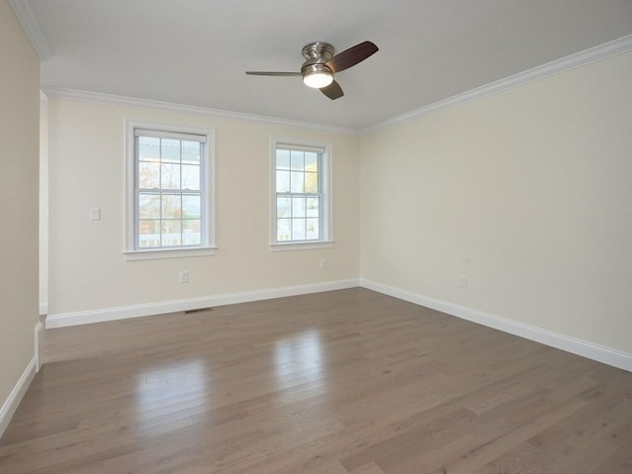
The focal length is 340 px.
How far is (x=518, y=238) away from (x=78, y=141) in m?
4.63

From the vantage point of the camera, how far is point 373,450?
1.73 meters

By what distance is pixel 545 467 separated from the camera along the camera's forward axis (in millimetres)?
1624

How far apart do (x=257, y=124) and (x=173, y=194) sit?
1443 mm

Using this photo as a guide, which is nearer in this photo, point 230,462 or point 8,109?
point 230,462

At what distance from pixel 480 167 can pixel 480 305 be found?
1481mm

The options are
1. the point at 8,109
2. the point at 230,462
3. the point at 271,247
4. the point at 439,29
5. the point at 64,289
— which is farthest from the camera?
the point at 271,247

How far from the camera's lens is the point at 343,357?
282cm

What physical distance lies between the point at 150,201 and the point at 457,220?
363cm

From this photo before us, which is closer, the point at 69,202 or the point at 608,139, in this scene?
the point at 608,139

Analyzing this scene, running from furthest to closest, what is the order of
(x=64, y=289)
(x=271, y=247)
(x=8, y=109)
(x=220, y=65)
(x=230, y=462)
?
(x=271, y=247) > (x=64, y=289) > (x=220, y=65) > (x=8, y=109) > (x=230, y=462)

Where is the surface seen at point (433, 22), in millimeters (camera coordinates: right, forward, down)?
(807, 2343, -1472)

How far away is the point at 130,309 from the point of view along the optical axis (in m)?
3.90

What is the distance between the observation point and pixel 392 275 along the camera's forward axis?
4.92 meters

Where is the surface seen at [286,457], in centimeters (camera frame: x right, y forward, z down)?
(-15, 168, 108)

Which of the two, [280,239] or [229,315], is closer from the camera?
[229,315]

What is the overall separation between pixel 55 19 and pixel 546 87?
3893 mm

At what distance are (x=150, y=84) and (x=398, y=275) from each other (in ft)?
12.3

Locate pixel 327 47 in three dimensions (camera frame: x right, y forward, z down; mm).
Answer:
(92, 2643, -1469)

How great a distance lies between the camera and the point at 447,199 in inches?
159

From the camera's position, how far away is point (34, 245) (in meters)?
2.49

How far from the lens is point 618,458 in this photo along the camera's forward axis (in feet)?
5.52

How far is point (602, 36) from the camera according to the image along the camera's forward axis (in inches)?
98.2
